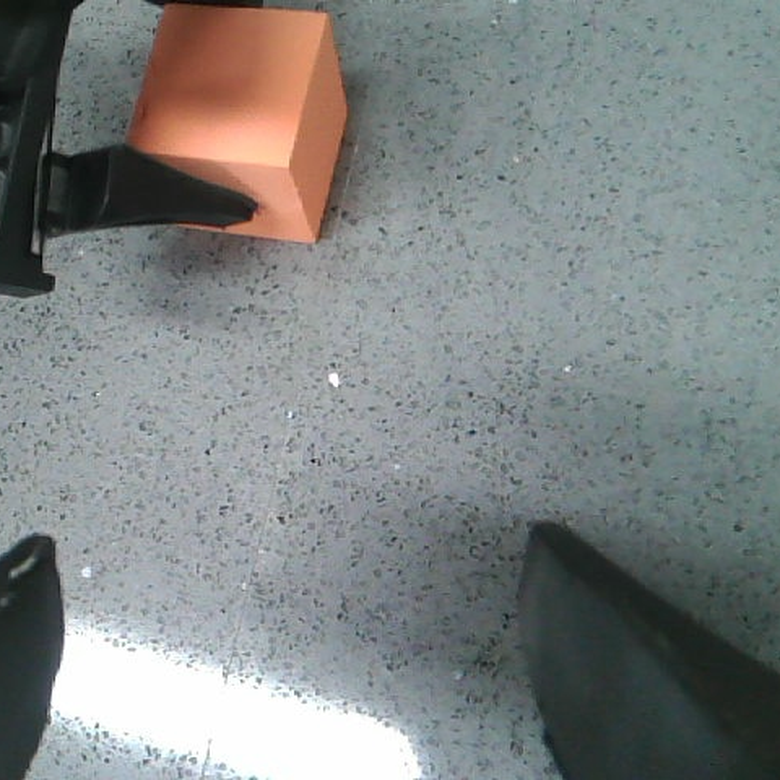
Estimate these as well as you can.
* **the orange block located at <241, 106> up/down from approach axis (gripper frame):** 6.0 cm up
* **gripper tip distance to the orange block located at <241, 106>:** 19.6 cm
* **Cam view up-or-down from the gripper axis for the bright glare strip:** Down
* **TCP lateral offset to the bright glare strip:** 5.5 cm to the left
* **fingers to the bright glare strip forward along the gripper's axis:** 12.5 cm
